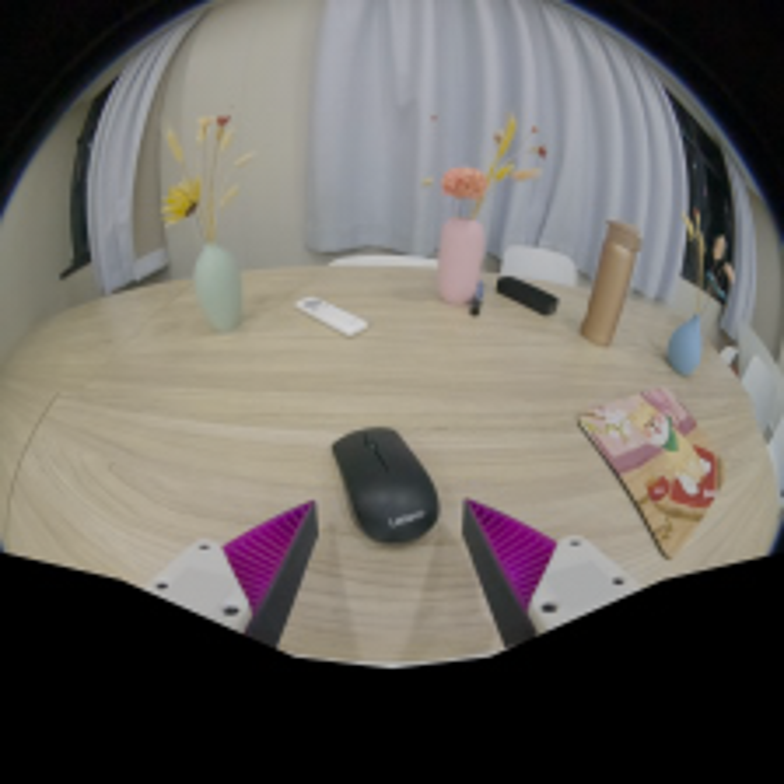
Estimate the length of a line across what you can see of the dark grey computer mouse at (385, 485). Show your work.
Actual size ≈ 5.5 cm
Endpoints: (348, 498), (424, 473)
Size in the image = √((424 − 348)² + (498 − 473)²) = 80 px
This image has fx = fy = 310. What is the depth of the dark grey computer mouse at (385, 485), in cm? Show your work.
Depth = focal length × actual size ÷ size in the image = 310 × 5.5 ÷ 80 = 21.3 cm
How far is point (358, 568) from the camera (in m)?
0.18
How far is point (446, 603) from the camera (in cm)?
15.9
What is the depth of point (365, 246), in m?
1.01
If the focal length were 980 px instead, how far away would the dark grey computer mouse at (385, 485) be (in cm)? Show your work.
Depth = focal length × actual size ÷ size in the image = 980 × 5.5 ÷ 80 = 67.4 cm
